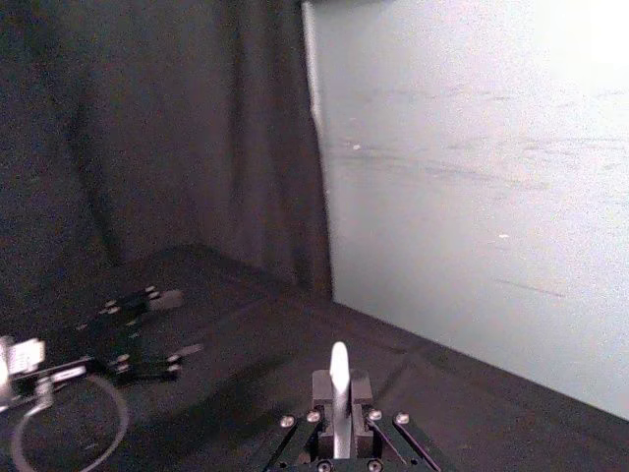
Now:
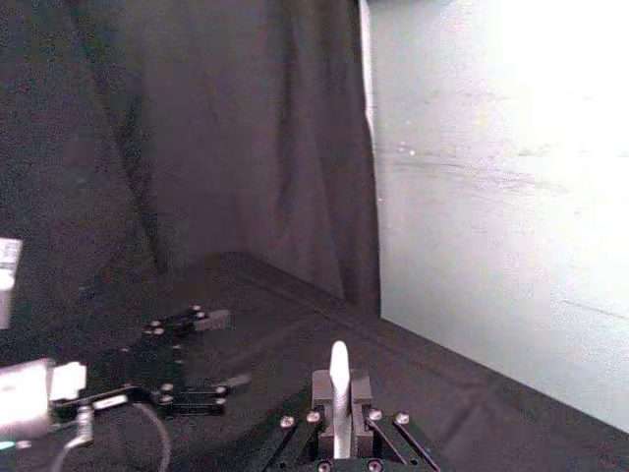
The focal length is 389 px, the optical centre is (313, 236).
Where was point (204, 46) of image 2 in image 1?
[153, 45]
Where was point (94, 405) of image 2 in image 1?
[53, 377]
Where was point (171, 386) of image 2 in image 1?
[127, 357]
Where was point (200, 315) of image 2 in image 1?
[154, 294]
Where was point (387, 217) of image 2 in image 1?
[336, 208]
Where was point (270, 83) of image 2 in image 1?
[220, 81]
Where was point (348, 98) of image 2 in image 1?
[295, 96]
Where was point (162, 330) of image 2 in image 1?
[117, 309]
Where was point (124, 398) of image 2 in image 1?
[81, 370]
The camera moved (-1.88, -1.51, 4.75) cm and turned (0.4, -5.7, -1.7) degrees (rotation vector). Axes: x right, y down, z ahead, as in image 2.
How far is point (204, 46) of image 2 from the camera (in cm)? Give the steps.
Same point in image 1: (153, 45)
Lens distortion: small
With the camera's turn undone = (153, 45) rotated by (-0.4, 5.7, 1.7) degrees = (202, 51)
Shift in y = 51 - 46 = 5 px, too small to triangulate
Depth ≈ 70.3 cm
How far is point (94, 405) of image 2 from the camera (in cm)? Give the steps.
Same point in image 1: (53, 377)
Lens distortion: small
With the camera's turn undone = (53, 377) rotated by (-0.4, 5.7, 1.7) degrees = (101, 365)
Shift in y = 365 - 405 = -40 px
Pixels from centre = 365 - 236 = 129 px
Depth = (focal length × move down - pixels from centre × move ahead) / shift = (389 × (-1.51) - 129 × 4.75) / (-40) = (-587.39 - 612.75) / (-40) = -1200.14 / (-40) = 30.0 cm
